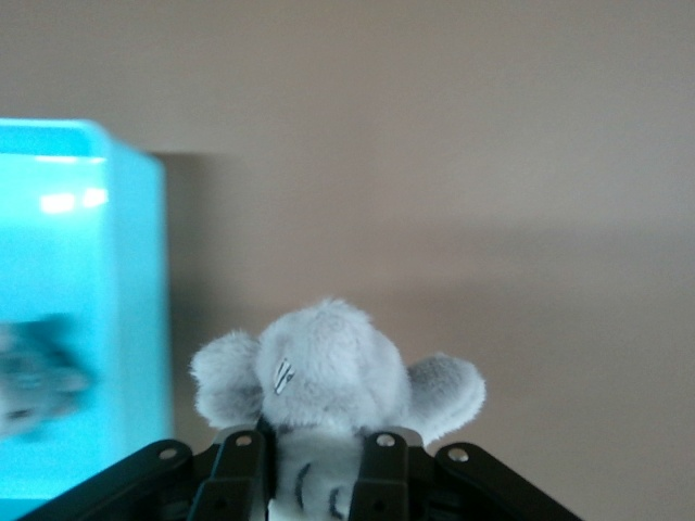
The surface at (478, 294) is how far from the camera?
36.1cm.
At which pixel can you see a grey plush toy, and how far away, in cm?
(325, 373), 13.7cm
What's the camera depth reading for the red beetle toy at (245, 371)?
Not in the image.
